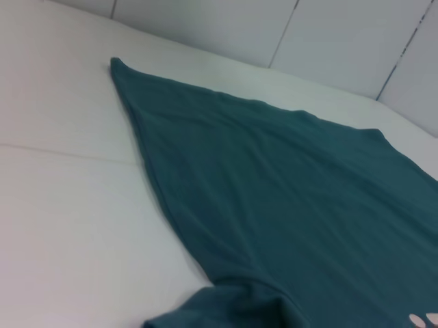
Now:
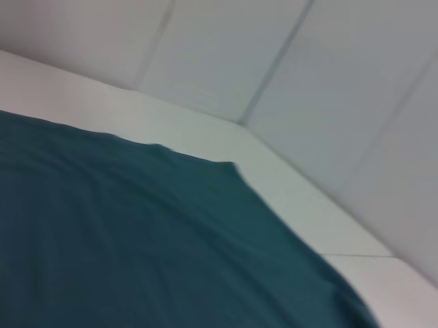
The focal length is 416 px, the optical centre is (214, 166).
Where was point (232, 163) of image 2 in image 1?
[377, 130]
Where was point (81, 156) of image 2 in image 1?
[241, 116]
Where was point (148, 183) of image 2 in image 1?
[301, 141]
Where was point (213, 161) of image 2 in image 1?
[356, 128]
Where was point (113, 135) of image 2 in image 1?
[263, 102]
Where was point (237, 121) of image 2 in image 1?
[373, 96]
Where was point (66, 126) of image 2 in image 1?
[224, 93]
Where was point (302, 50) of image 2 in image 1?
out of view
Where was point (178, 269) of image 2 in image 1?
[346, 208]
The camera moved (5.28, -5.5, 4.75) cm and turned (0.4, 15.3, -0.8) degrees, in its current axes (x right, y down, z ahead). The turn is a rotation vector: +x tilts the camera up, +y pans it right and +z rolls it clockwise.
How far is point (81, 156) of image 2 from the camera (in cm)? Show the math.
Match in image 1: (241, 116)
Lens distortion: small
Without the rotation = (241, 116) rotated by (-0.4, -15.3, 0.8) degrees = (129, 118)
Parallax in x = 129 - 81 = 48 px
Pixels from centre = 129 - 214 = -85 px
Depth = (focal length × move right - pixels from centre × move ahead) / parallax = (416 × 5.28 - (-85) × 4.75) / 48 = (2196.48 - (-403.75)) / 48 = 2600.23 / 48 = 54.2 cm
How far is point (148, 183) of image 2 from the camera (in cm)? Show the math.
Match in image 1: (301, 141)
Lens distortion: small
Without the rotation = (301, 141) rotated by (-0.4, -15.3, 0.8) degrees = (189, 145)
Parallax in x = 189 - 148 = 41 px
Pixels from centre = 189 - 214 = -25 px
Depth = (focal length × move right - pixels from centre × move ahead) / parallax = (416 × 5.28 - (-25) × 4.75) / 41 = (2196.48 - (-118.75)) / 41 = 2315.23 / 41 = 56.5 cm
